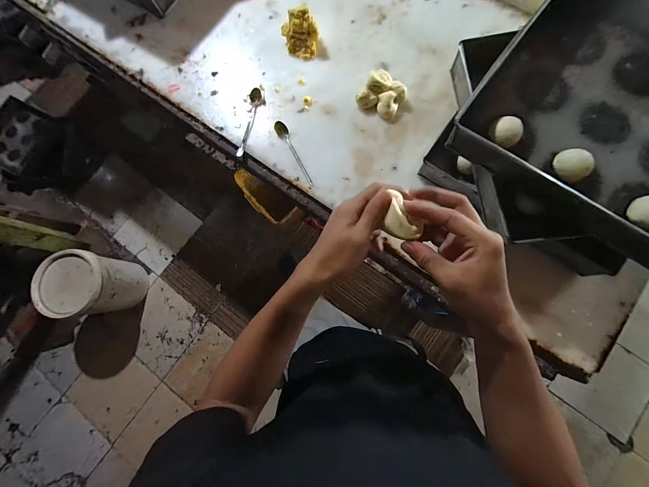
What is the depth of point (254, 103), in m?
0.688
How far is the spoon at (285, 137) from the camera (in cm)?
66.9
